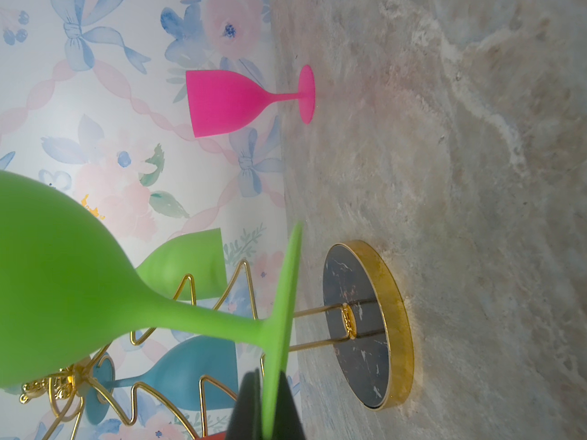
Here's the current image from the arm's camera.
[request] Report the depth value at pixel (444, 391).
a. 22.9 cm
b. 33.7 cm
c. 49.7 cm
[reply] a. 22.9 cm
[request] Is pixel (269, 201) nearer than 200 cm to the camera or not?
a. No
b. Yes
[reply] b. Yes
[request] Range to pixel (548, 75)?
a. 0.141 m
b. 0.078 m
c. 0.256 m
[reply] a. 0.141 m
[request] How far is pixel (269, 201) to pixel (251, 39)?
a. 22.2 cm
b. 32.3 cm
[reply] b. 32.3 cm
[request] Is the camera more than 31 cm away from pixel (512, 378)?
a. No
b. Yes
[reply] a. No
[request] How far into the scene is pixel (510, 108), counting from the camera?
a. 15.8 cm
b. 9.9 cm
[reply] a. 15.8 cm
